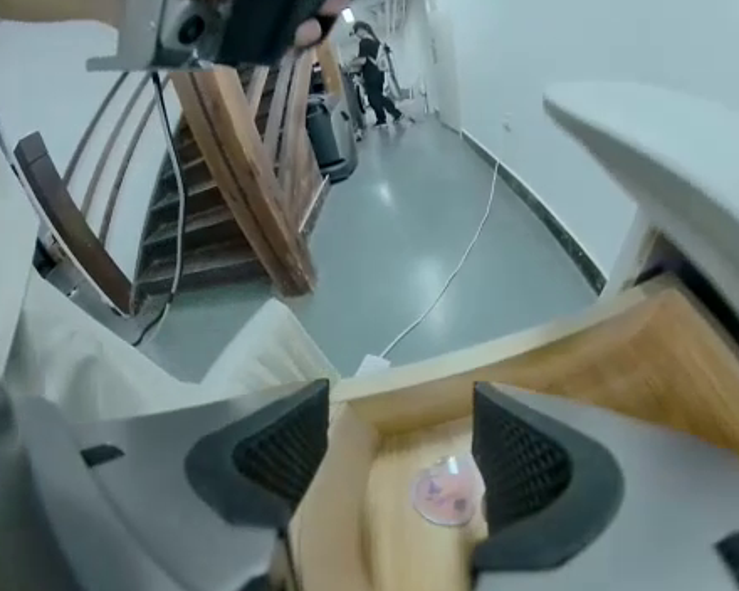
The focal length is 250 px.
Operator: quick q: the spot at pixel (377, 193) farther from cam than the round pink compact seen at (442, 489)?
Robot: yes
